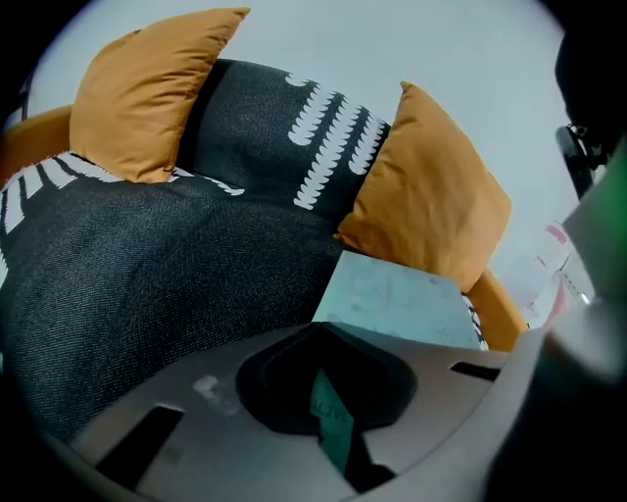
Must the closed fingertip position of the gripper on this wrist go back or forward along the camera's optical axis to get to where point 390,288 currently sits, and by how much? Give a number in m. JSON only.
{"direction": "forward", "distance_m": 0.034}

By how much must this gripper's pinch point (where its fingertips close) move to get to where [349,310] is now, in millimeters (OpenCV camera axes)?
(22, 2, 17)

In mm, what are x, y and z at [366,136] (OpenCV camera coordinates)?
(106, -237, 256)

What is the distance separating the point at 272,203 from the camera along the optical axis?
0.864 ft

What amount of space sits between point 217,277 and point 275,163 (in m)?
0.242

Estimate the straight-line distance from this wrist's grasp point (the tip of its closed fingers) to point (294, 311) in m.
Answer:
0.035

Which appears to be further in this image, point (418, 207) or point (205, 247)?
point (418, 207)

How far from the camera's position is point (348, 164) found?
0.271 meters

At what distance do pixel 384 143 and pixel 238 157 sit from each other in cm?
28.2

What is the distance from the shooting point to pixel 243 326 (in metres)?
0.102

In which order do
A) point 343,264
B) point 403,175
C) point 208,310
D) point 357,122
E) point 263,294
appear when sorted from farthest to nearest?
point 357,122 > point 403,175 > point 343,264 > point 263,294 > point 208,310

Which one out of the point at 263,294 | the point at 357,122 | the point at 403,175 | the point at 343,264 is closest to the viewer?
the point at 263,294

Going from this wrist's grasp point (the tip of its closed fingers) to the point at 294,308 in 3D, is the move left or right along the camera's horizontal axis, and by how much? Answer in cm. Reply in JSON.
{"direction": "left", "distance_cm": 2.8}

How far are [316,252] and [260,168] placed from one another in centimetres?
21.0

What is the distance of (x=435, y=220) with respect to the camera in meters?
0.228

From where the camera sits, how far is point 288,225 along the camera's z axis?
22.7 centimetres

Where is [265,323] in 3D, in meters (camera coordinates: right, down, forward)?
(-0.042, 0.061, 0.112)

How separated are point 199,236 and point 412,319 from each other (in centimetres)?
24.0

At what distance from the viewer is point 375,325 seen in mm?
120

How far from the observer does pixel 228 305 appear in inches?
4.24

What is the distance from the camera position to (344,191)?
0.992 ft

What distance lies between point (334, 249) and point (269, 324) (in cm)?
15.7

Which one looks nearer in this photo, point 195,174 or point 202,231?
point 202,231

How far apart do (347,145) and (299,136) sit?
9.6cm

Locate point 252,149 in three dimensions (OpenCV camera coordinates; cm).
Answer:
(-12.3, -19.4, 24.0)

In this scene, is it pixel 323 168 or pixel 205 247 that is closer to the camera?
pixel 205 247

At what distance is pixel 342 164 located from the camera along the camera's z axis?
270mm
